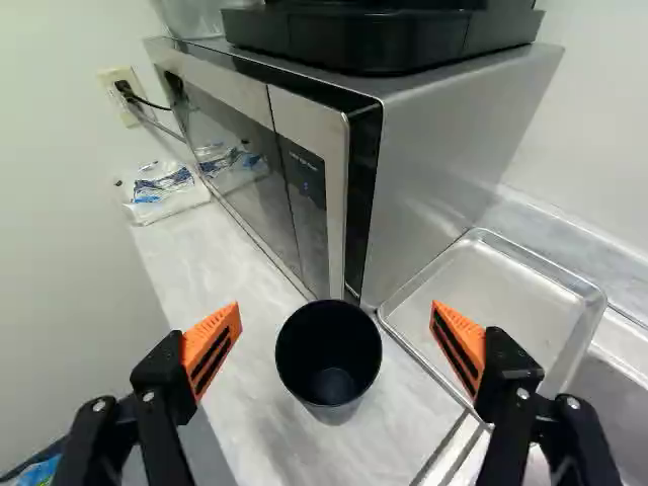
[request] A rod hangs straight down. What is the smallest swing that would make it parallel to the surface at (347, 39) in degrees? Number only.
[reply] 8
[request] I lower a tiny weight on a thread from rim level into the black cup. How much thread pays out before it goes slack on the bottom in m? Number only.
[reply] 0.164
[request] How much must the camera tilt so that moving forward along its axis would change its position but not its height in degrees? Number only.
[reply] 48
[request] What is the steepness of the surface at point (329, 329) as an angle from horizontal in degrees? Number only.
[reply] 86
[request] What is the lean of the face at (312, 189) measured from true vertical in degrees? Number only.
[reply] 2
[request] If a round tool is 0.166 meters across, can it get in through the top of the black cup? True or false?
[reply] False
